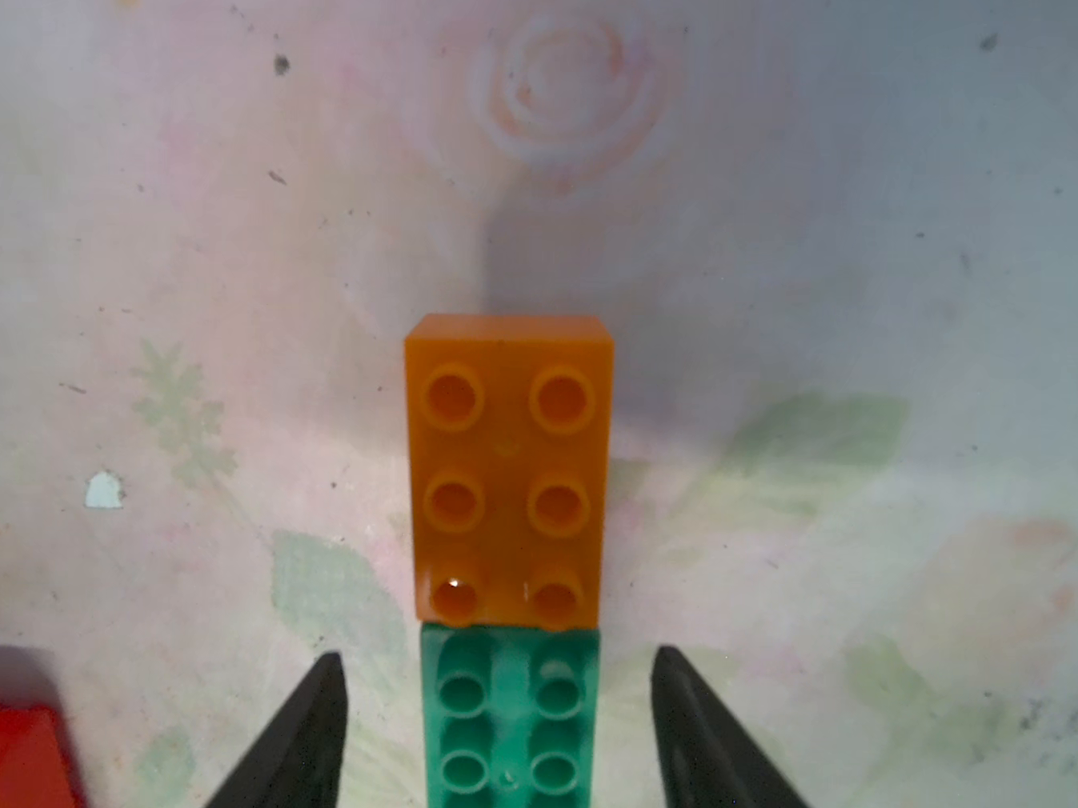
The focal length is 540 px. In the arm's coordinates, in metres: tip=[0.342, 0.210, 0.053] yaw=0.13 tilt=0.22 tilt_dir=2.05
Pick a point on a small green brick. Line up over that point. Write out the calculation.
Small green brick: at (512, 682)
Going straight down, the gripper lands at: (488, 673)
Error right in the image ≈ 0.004 m
Error up in the image ≈ -0.002 m
Image right, in the arm's axes = (cos(yaw), sin(yaw)) = (cos(0.13), sin(0.13)) = (0.992, 0.130)
Image up, in the arm's axes = (-sin(yaw), cos(yaw)) = (-0.130, 0.992)
Move = error right × image right + error up × image up = 0.004 × (0.992, 0.130) + (-0.002) × (-0.130, 0.992) = (0.004, -0.001) m
Target = tip + move = (0.342, 0.210) + (0.004, -0.001) = (0.346, 0.209) m
Distance to move = √(0.004² + (-0.001)²) = 0.004 m
Lined up to begin with (within 0.02 m)? 0.004 < 0.02, so yes
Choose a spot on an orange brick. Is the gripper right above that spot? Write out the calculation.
Orange brick: at (506, 378)
Going straight down, the gripper lands at: (488, 673)
Error right in the image ≈ 0.003 m
Error up in the image ≈ 0.050 m
Image right, in the arm's axes = (cos(yaw), sin(yaw)) = (cos(0.13), sin(0.13)) = (0.992, 0.130)
Image up, in the arm's axes = (-sin(yaw), cos(yaw)) = (-0.130, 0.992)
Move = error right × image right + error up × image up = 0.003 × (0.992, 0.130) + 0.050 × (-0.130, 0.992) = (-0.004, 0.050) m
Target = tip + move = (0.342, 0.210) + (-0.004, 0.050) = (0.338, 0.260) m
Distance to move = √((-0.004)² + 0.050²) = 0.050 m
Lined up (within 0.02 m)? 0.050 ≥ 0.02, so no
